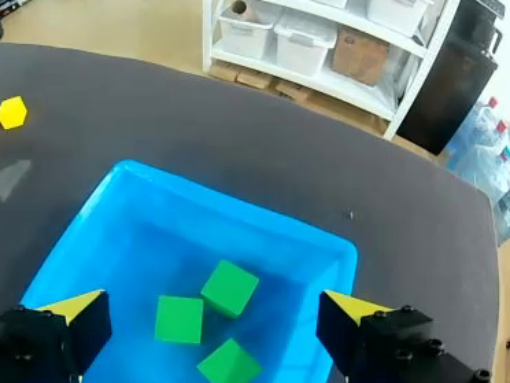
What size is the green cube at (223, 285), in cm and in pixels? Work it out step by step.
Physical size ≈ 2.9 cm
Endpoints: (210, 277), (248, 300)
Size in pixels = √((248 - 210)² + (300 - 277)²) = 44 px
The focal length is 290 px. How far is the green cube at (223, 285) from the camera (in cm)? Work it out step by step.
Distance from the camera = focal length × physical size / size in pixels = 290 × 2.9 / 44 = 19.1 cm
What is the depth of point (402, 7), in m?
0.868
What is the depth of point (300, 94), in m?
1.454
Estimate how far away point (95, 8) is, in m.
2.223
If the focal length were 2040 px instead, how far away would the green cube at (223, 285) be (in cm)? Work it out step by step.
Distance from the camera = focal length × physical size / size in pixels = 2040 × 2.9 / 44 = 134.5 cm
